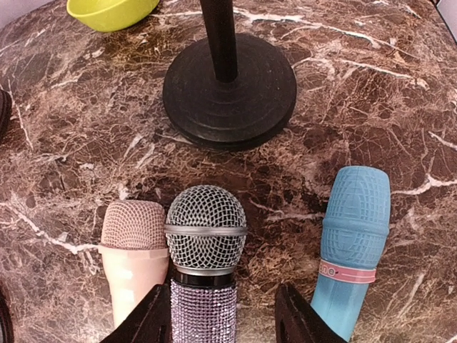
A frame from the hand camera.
### Is the beige microphone near (x=133, y=246) on the left or right of the gripper as seen in the photo?
Hmm, left.

### how much sideways and how much vertical for the gripper to target the blue microphone near (x=355, y=229)
0.077 metres right and 0.003 metres up.

### Tell me how to nudge the arm so it's aiming right at the sparkly silver microphone near (x=206, y=230).
0.009 metres left and 0.004 metres up in the tool frame.

### Along the approach direction, how far must the gripper still advance to reach the sparkly silver microphone near (x=206, y=230)?
0.041 metres.

